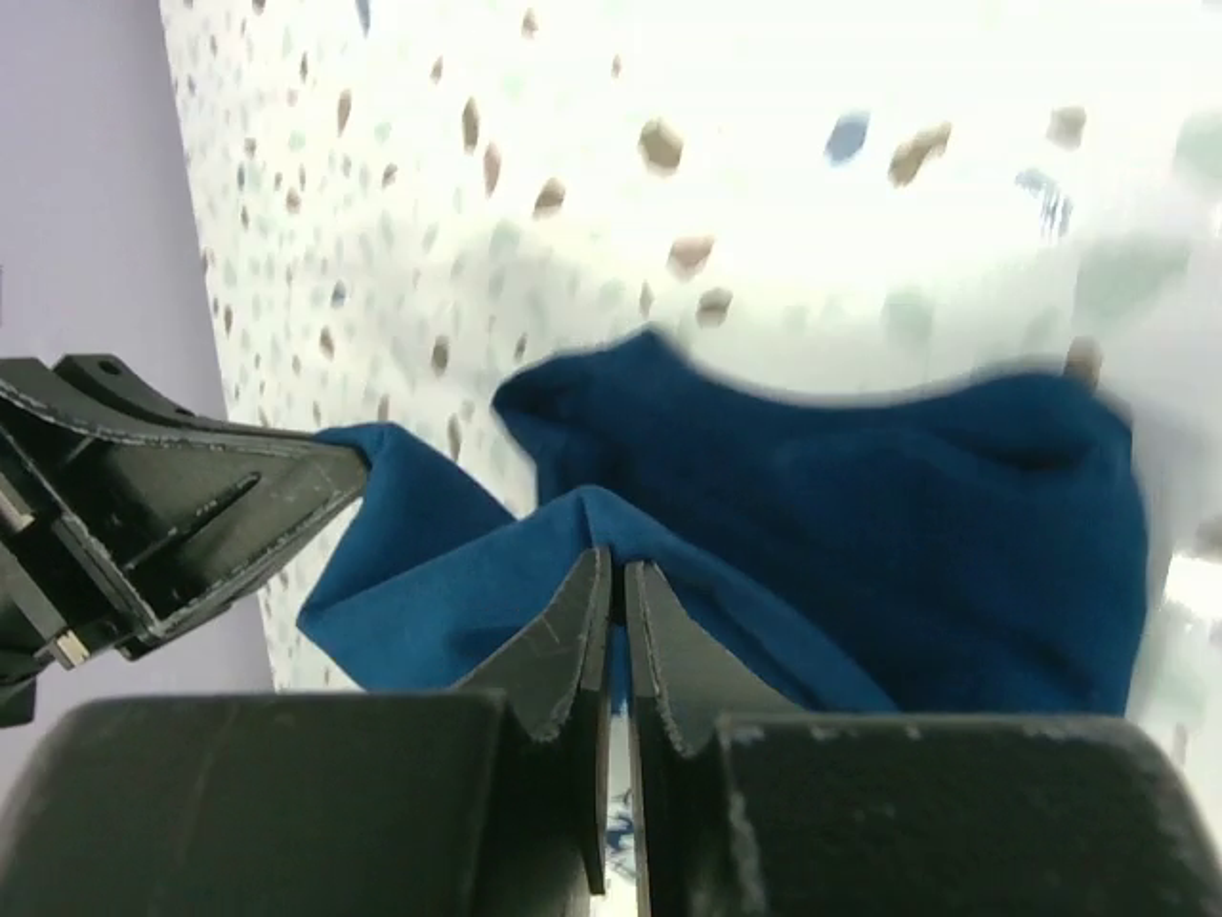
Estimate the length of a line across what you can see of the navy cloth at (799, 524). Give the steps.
Real size ≈ 20.2 cm
Edge pixels: (363, 504), (1147, 540)
Apparent size = √((1147 - 363)² + (540 - 504)²) = 785 px
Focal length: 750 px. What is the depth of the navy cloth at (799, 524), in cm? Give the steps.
Distance from the camera = focal length · real size / apparent size = 750 · 20.2 / 785 = 19.3 cm
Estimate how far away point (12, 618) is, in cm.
22.0
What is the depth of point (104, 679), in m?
0.644
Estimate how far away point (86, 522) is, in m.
0.221
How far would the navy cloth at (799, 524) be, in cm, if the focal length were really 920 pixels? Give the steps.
Distance from the camera = focal length · real size / apparent size = 920 · 20.2 / 785 = 23.7 cm
